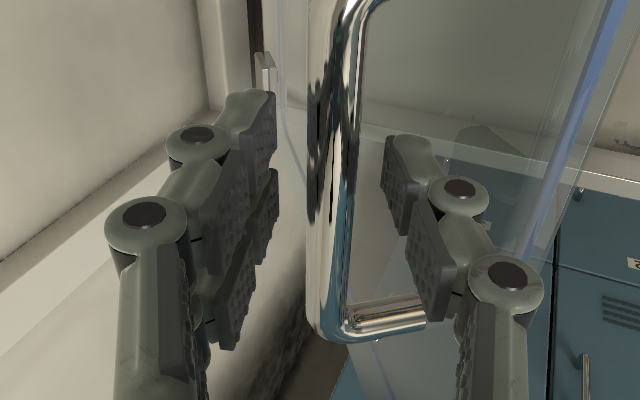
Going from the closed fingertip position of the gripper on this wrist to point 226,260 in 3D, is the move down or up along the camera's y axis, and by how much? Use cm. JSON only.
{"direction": "down", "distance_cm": 2.1}

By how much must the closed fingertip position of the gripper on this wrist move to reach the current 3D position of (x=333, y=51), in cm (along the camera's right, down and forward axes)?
(0.0, -2.5, -3.8)

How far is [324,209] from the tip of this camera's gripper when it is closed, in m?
0.01

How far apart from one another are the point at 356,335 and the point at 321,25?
10.8cm

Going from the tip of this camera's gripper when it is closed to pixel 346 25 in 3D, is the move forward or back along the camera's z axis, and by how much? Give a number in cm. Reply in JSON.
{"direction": "back", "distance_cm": 4.1}

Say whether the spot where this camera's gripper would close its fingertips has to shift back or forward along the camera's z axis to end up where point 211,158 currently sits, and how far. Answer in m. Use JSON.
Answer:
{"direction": "back", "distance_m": 0.034}

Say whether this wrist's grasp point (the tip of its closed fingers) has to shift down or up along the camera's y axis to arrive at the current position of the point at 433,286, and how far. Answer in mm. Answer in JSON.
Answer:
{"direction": "down", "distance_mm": 27}

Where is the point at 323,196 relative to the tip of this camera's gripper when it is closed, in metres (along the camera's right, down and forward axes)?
(-0.002, 0.007, -0.013)

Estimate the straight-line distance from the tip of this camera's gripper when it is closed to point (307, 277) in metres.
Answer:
0.04

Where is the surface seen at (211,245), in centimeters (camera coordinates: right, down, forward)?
(-2.2, 0.9, 10.0)

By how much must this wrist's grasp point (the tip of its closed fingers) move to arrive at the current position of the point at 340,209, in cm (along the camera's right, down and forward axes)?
(0.3, 1.1, -1.1)

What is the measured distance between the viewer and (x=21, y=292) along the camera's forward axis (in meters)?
0.37

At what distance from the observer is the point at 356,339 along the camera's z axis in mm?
173

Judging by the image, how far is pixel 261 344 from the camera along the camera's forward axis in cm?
99.8

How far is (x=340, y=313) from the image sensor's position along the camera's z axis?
0.16 metres

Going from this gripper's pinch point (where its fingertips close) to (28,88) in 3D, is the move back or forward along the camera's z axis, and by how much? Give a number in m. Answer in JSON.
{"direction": "forward", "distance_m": 0.221}

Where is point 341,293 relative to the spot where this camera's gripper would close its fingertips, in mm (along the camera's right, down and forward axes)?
(4, 38, 12)

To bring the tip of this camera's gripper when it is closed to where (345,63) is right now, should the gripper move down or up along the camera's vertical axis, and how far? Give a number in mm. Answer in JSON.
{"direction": "up", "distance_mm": 22}
